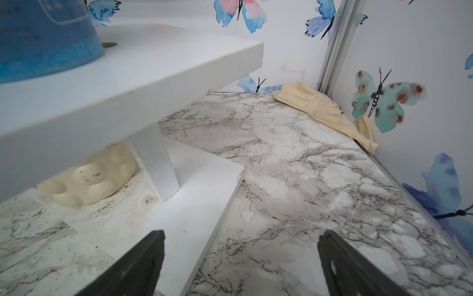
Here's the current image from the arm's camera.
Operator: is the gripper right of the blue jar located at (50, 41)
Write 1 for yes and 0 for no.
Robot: 1
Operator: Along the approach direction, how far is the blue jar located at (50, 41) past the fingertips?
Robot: Around 11 millimeters to go.
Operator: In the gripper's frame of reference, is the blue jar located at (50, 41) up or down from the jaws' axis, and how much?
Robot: Shift 93 millimeters up.
